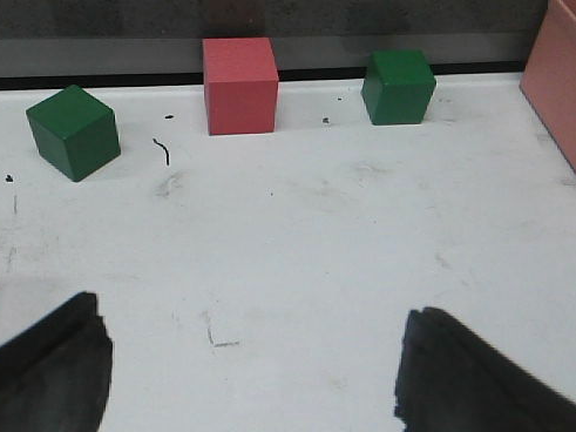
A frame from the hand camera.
- depth of the spot at pixel (148, 231): 44 cm
- the spot at pixel (163, 169) depth: 48 cm
- camera range to the spot at pixel (212, 386): 37 cm
- the spot at pixel (354, 370) z-depth: 39 cm
- distance from camera to the spot at pixel (347, 93): 57 cm
- sensor-to-spot at pixel (544, 303) distance: 44 cm
- the spot at pixel (255, 382) distance from viewpoint: 38 cm
- Euclidean distance the spot at pixel (255, 382) to the spot at pixel (347, 93): 31 cm
